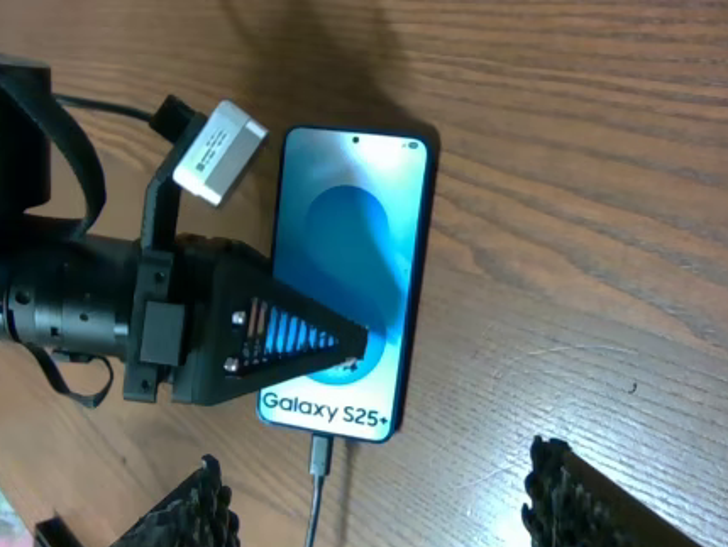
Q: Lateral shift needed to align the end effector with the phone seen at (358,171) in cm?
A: Approximately 0.4 cm to the left.
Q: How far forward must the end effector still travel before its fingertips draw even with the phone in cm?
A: 20.6 cm forward.
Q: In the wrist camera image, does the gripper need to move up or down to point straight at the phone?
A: Move the hand up.
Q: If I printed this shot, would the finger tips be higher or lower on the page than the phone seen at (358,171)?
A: In the shot, the finger tips appear lower than the phone seen at (358,171).
